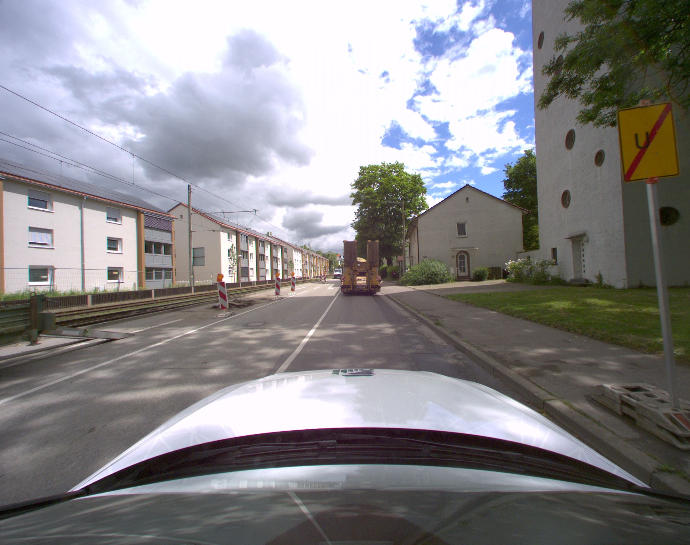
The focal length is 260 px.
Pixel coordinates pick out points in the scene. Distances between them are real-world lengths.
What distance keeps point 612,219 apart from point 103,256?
111 ft

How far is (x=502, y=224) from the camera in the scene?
23.2m

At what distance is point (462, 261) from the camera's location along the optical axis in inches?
948

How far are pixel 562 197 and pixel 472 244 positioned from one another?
8.72 metres

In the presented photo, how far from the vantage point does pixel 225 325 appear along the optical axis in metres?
7.78

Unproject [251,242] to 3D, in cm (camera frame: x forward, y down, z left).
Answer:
(4601, -498, 1746)

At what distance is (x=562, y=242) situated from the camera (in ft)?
50.4

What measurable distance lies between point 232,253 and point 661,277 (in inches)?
1640

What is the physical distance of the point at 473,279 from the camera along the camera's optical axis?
22637mm

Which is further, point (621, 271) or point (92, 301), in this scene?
point (92, 301)

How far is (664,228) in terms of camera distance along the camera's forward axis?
9.87 metres

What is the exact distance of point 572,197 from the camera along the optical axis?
14089 millimetres

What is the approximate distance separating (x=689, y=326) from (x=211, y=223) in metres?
41.1

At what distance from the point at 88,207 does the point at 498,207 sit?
3477cm

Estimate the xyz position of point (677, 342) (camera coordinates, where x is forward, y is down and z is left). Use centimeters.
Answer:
(390, 107, -494)

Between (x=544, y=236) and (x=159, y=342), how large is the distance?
72.3 feet

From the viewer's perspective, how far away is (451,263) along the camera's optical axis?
24.0 m

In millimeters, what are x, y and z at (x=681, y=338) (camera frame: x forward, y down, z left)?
(3986, 1035, -5123)

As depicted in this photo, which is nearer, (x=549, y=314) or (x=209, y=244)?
(x=549, y=314)

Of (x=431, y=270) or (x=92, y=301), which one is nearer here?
(x=92, y=301)

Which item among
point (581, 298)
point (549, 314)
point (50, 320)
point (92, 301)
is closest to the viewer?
point (50, 320)

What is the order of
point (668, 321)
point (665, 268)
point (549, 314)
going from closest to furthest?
point (668, 321)
point (549, 314)
point (665, 268)

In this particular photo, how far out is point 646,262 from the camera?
396 inches
